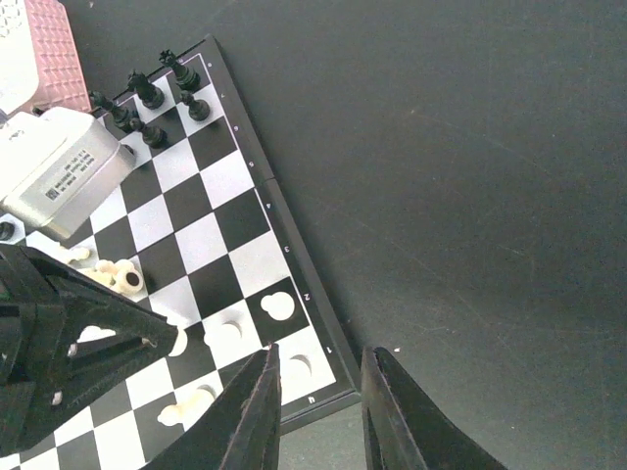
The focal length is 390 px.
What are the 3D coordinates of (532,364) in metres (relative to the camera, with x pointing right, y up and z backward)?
(0.113, -0.065, -0.193)

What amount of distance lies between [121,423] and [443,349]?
19.9cm

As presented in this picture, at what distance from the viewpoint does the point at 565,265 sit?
199mm

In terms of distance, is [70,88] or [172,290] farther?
[70,88]

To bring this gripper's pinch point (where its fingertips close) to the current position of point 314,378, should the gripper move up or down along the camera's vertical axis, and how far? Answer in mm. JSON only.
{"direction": "down", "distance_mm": 44}

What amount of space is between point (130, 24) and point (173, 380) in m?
0.317

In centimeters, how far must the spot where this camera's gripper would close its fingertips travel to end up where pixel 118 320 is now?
11.2

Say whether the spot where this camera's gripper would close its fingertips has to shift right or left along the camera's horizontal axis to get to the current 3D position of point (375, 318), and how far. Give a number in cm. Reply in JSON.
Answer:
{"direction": "right", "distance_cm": 3.5}

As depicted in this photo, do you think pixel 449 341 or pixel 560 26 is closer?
pixel 449 341

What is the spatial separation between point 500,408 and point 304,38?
272 mm

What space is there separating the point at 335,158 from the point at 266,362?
19.1 cm

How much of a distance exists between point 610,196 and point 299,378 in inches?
7.57

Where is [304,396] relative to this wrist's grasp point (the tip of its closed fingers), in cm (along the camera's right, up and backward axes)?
(-0.6, -5.3, -11.1)

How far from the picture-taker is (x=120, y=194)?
28.1cm

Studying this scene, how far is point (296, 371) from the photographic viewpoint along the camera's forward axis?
21.0 cm

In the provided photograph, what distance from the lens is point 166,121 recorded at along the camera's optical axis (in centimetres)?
28.5

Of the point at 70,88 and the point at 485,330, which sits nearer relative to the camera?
the point at 485,330

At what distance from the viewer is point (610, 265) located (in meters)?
0.193

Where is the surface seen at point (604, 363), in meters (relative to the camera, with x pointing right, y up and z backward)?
(0.143, -0.062, -0.184)

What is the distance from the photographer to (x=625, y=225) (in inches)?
7.68

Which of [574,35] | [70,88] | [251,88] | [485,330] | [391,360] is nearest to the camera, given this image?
[391,360]

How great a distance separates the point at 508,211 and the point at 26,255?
0.238 metres

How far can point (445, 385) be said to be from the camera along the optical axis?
0.663 ft

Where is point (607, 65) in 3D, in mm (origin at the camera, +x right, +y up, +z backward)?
(170, 98, -216)

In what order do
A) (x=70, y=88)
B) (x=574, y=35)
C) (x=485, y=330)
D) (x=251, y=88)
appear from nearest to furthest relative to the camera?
(x=485, y=330), (x=574, y=35), (x=251, y=88), (x=70, y=88)

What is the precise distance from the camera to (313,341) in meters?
0.213

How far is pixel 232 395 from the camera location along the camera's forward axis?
67mm
